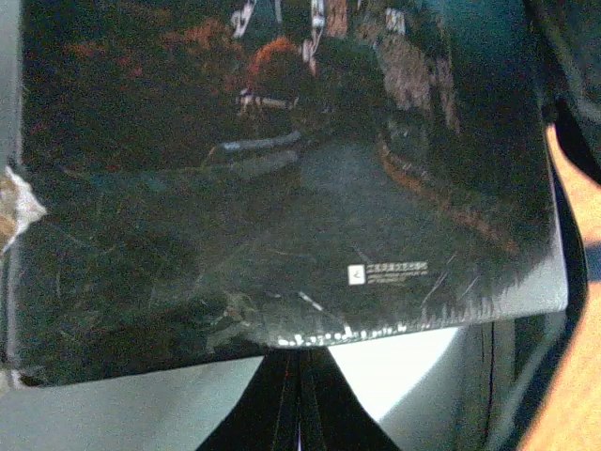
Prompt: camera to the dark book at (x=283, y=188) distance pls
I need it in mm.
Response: 94 millimeters

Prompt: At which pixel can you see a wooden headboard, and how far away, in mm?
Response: No wooden headboard visible

